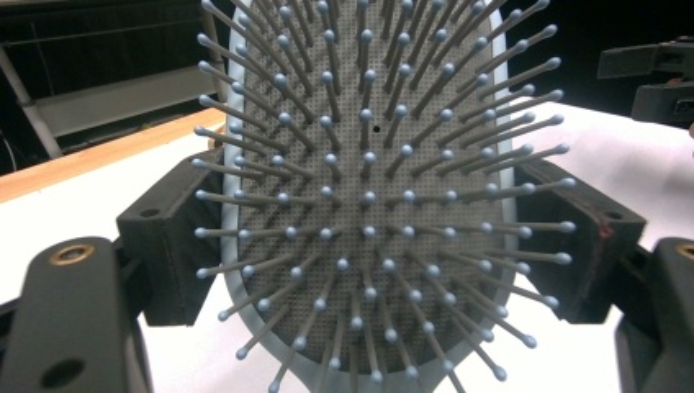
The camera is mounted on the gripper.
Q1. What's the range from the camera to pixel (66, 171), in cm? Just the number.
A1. 36.9

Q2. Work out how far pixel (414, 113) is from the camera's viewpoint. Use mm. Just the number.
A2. 92

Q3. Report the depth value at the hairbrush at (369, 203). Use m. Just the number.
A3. 0.089

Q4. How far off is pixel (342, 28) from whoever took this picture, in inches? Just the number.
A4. 3.7

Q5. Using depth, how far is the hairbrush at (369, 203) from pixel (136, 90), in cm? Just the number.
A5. 178.3

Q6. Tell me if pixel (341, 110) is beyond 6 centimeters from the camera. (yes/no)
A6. yes

